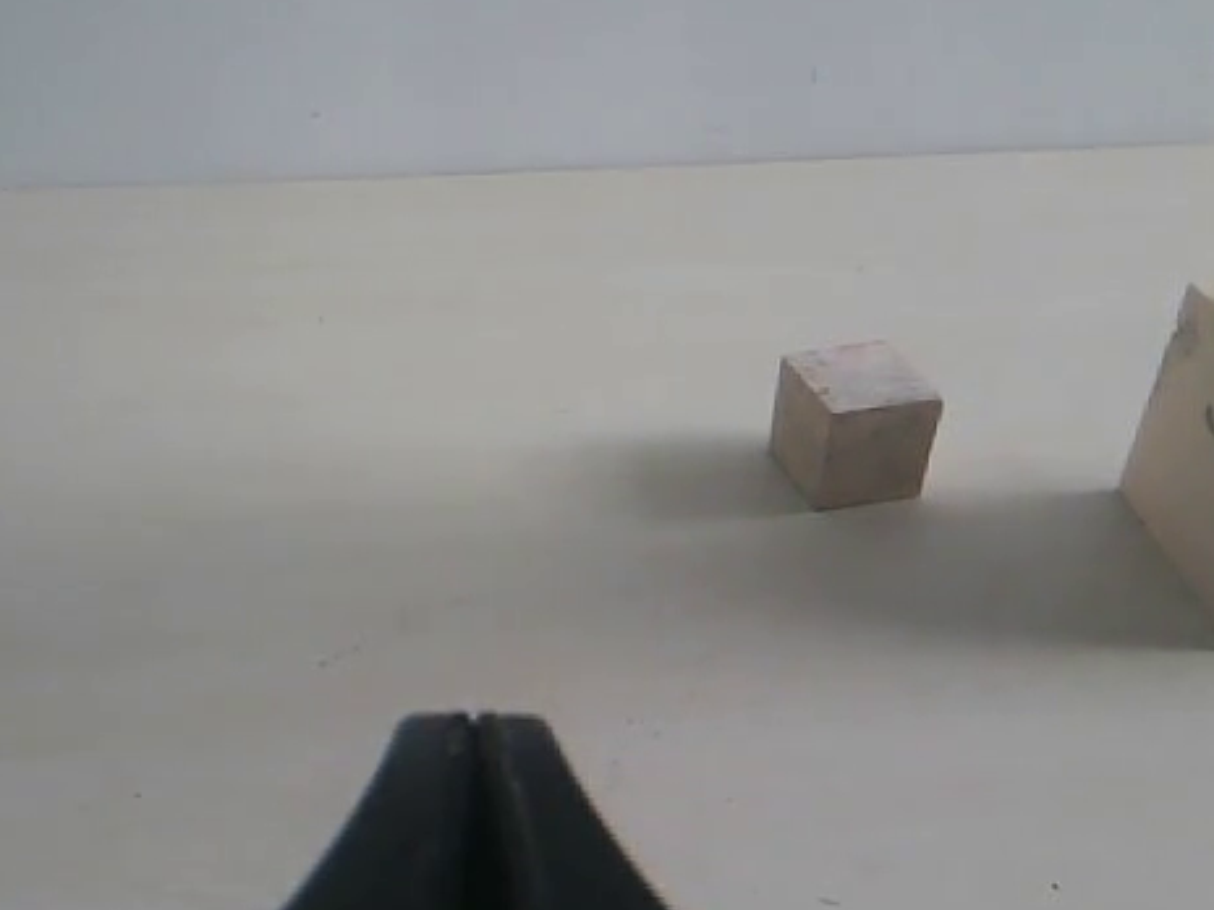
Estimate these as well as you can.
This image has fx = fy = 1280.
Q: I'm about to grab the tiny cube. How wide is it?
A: 5.5 centimeters
